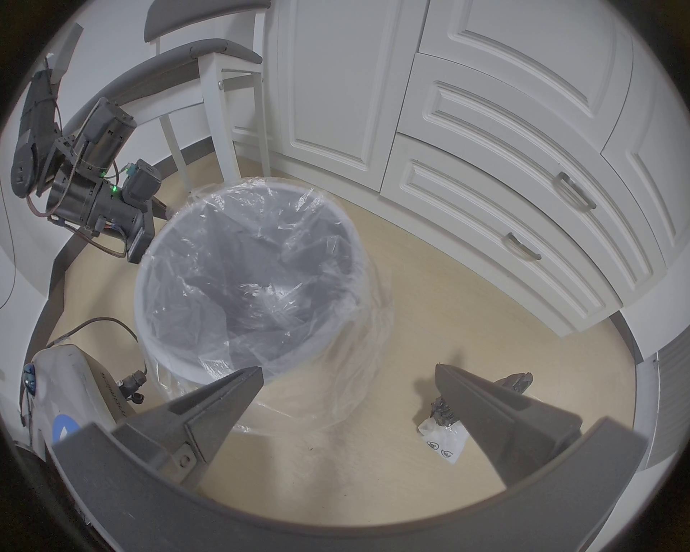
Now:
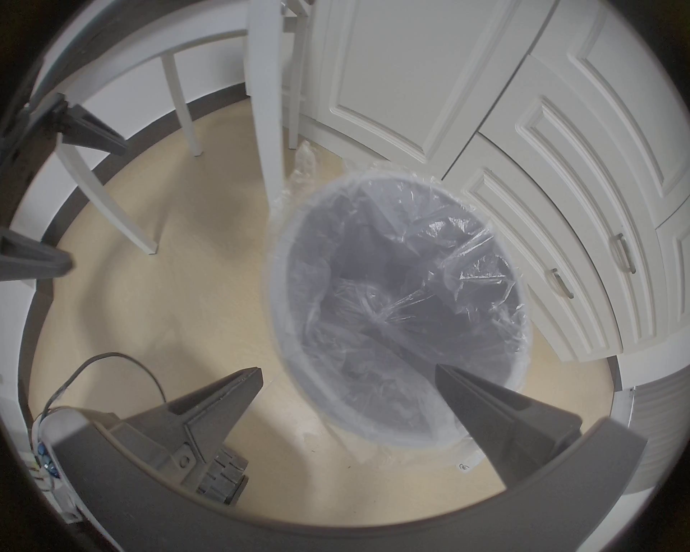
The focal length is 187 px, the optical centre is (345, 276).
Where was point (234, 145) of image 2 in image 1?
[220, 181]
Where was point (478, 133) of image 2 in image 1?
[397, 133]
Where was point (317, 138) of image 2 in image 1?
[285, 168]
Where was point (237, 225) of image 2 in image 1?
hidden
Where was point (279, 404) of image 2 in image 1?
hidden
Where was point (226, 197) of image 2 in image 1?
hidden
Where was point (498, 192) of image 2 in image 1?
[429, 177]
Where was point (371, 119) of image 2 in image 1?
[320, 145]
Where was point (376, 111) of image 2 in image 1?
[322, 137]
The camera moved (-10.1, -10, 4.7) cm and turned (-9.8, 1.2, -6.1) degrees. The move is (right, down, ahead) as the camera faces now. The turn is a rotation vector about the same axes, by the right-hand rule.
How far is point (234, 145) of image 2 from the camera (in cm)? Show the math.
Same point in image 1: (220, 181)
Lens distortion: too large to triangulate
Depth by eye ≈ 48.2 cm
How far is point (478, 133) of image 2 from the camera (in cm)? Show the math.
Same point in image 1: (397, 133)
Lens distortion: too large to triangulate
Depth by eye ≈ 24.9 cm
